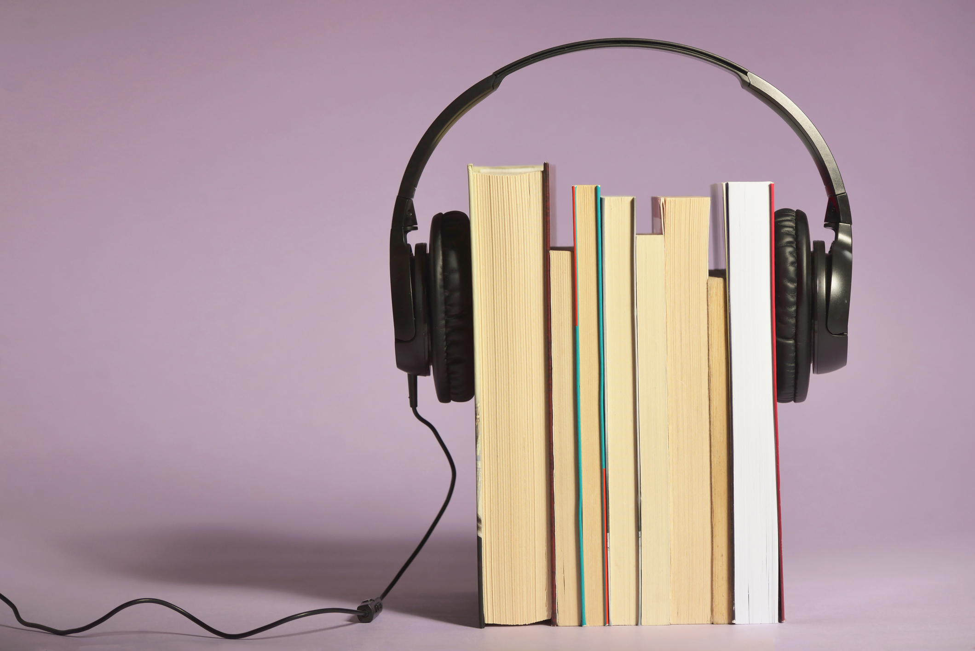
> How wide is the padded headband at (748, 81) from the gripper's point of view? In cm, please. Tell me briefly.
The real width of the padded headband at (748, 81) is roughly 19.5 centimeters.
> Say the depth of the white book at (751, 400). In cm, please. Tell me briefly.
From the viewpoint of this photo, the white book at (751, 400) is 61.1 centimeters away.
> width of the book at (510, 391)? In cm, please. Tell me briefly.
The book at (510, 391) measures 3.2 centimeters across.
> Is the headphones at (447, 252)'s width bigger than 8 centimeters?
yep
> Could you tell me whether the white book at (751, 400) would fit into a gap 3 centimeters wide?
yep
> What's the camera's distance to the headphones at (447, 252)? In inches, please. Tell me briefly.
The depth of the headphones at (447, 252) is 24.0 inches.
